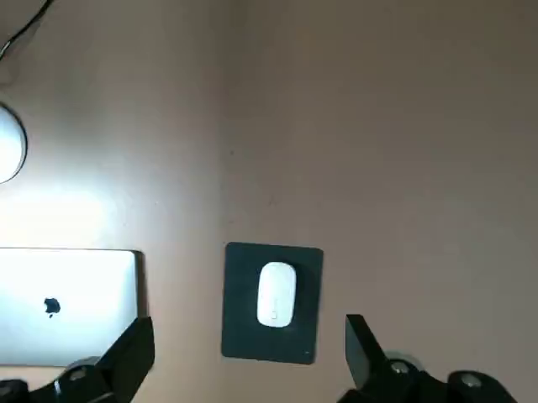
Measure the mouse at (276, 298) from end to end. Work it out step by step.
True span: about 11.1 cm
Endpoints: (274, 327), (279, 262)
Span in the image = sqrt((279 - 274)^2 + (327 - 262)^2) = 65 px
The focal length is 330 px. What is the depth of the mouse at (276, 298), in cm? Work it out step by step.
Distance from the camera = focal length * true span / span in the image = 330 * 11.1 / 65 = 56.4 cm
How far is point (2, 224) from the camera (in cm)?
56.8
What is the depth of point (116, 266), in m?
0.557
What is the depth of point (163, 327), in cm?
57.2
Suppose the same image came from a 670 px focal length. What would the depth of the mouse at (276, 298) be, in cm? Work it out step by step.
Distance from the camera = focal length * true span / span in the image = 670 * 11.1 / 65 = 114.4 cm
